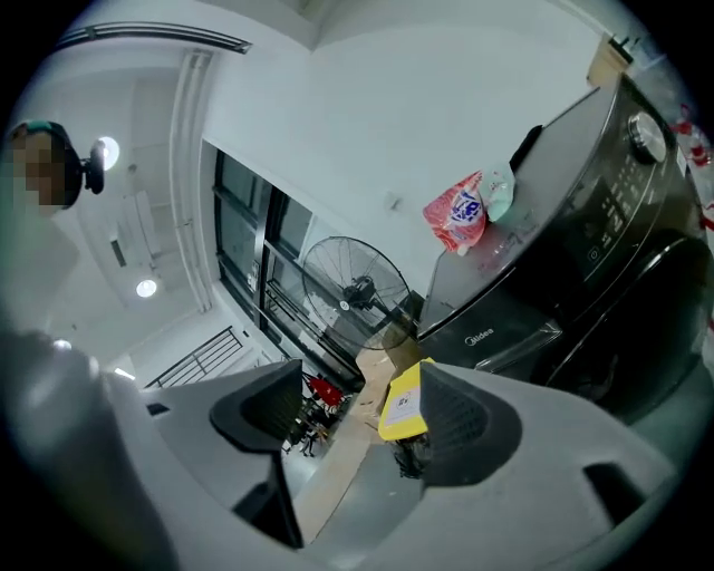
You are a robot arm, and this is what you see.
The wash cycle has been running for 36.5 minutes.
Where along the depth axis is the surface at (267, 346), counting from the camera? About 3.49 m
which is nearer, the surface at (289, 244) or the far-off yellow bin lid at (403, 400) The far-off yellow bin lid at (403, 400)
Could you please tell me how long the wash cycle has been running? The wash cycle has been running for 36.5 minutes.
How far away from the viewer does the surface at (314, 389) sit? About 2.54 m
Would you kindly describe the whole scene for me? This is a tilted fisheye view of a white-walled room, with the pale jaws of a gripper with black tips in the foreground. On the right is a dark appliance with a round door and a mostly red package on top, and a black fan stands near dark-framed windows in the middle. A person with a blurred face is at the left edge, and a yellow object with a white label is visible just beyond the gripper.
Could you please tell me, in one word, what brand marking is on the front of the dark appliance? Midea
